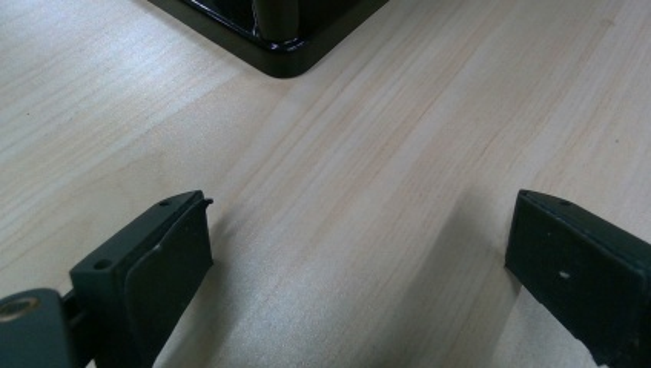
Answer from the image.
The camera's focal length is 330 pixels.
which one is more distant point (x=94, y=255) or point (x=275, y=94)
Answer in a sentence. Measured from the camera, the farther of point (x=94, y=255) and point (x=275, y=94) is point (x=275, y=94).
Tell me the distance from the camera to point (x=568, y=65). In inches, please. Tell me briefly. Point (x=568, y=65) has a depth from the camera of 5.4 inches.
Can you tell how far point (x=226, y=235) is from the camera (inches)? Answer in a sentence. The distance between the camera and point (x=226, y=235) comes out to 4.0 inches.
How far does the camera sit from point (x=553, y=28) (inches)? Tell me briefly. From the lens, point (x=553, y=28) is about 5.8 inches away.
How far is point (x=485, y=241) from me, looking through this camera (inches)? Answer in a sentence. Seen from the camera, point (x=485, y=241) lies at a depth of 4.0 inches.
